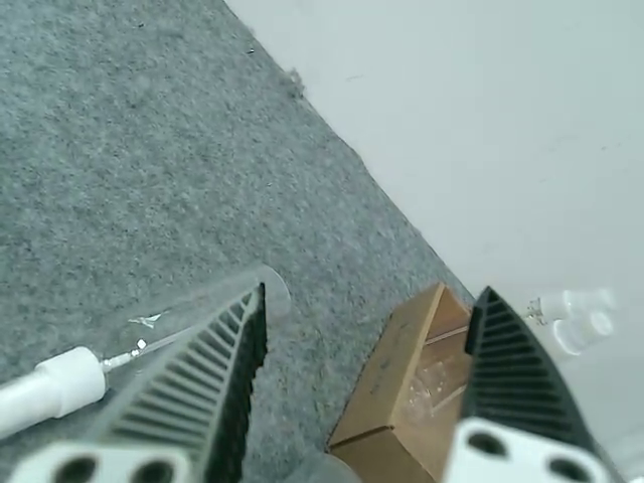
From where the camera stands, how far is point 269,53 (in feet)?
1.65

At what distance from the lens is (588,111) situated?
0.41m

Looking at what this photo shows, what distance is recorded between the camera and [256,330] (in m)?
0.11

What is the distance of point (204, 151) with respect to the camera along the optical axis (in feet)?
1.12

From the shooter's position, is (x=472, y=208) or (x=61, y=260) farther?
(x=472, y=208)

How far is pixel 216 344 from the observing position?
4.07 inches

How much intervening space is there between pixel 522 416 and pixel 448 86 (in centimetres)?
41.9

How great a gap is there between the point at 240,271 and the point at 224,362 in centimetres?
20.3

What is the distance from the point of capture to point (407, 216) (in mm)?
510

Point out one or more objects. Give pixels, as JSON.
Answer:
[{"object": "box", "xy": [413, 383]}]

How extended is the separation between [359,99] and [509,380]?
1.431ft

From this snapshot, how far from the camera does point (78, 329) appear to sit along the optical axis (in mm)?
213

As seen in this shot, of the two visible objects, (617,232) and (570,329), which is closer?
(570,329)

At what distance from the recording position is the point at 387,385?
27.5cm

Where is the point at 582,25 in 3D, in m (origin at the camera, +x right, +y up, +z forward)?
(0.220, 0.185, 0.383)

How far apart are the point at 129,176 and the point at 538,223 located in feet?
1.25

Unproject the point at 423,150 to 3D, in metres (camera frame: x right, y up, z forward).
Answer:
(0.106, 0.098, 0.477)
